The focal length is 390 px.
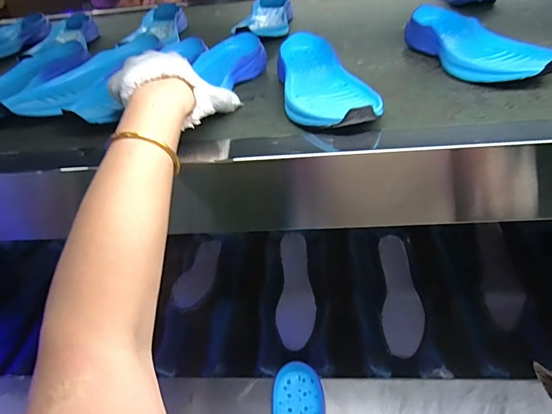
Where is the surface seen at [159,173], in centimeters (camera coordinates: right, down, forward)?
(-8.9, -2.6, 29.9)

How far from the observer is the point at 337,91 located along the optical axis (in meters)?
0.458

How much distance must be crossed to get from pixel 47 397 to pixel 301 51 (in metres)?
0.495

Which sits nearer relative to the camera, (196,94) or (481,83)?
(196,94)

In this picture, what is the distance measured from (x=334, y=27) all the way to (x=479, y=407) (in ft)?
2.200

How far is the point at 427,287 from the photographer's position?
2.502 feet

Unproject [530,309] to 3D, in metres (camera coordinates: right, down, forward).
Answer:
(0.469, 0.187, 0.733)

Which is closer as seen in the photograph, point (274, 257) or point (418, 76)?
point (418, 76)

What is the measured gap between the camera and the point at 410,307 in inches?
29.14

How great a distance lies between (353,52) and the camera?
0.595m

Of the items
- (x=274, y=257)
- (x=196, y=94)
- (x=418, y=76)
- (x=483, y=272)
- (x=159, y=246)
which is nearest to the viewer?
(x=159, y=246)

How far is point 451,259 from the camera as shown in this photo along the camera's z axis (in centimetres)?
79.1

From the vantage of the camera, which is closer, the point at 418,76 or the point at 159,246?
the point at 159,246

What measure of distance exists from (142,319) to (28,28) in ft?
2.962

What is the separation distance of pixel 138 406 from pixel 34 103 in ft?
1.516

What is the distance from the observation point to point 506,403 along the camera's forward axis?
58.8 cm

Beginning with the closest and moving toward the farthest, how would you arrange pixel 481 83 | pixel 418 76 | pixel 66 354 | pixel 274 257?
pixel 66 354 → pixel 481 83 → pixel 418 76 → pixel 274 257

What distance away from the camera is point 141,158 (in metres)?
0.293

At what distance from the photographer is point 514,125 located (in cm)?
38.3

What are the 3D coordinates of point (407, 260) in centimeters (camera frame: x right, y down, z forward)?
(26.1, 10.5, 78.3)

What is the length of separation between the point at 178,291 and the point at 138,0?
1.168 meters

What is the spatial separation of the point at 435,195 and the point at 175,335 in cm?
58.0

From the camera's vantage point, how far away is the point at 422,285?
76.3 cm
